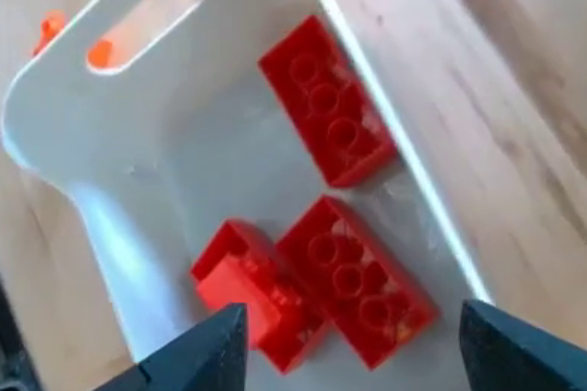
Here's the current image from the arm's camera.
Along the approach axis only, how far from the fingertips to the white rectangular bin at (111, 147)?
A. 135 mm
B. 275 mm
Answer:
A.
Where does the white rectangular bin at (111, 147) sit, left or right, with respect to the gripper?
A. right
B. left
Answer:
B.
